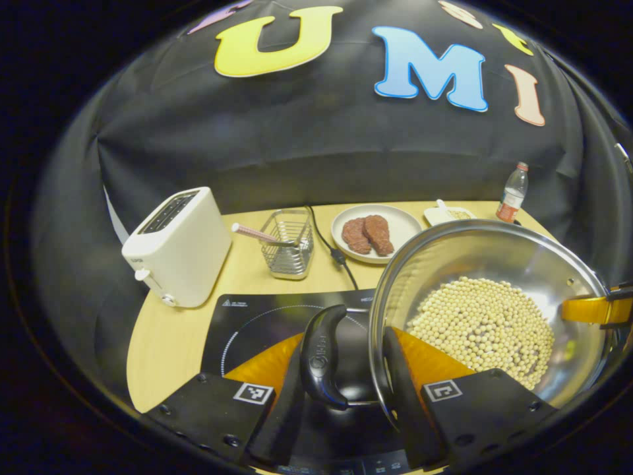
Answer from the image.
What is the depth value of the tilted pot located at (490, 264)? Close to 19.1 cm.
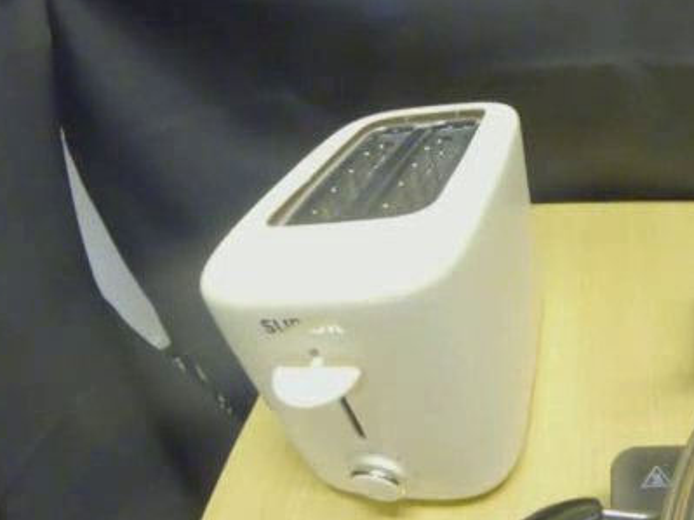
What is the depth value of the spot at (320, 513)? Close to 31.4 cm.
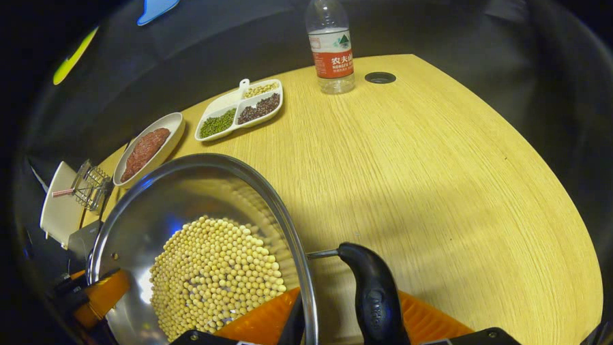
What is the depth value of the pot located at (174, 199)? Close to 20.6 cm.
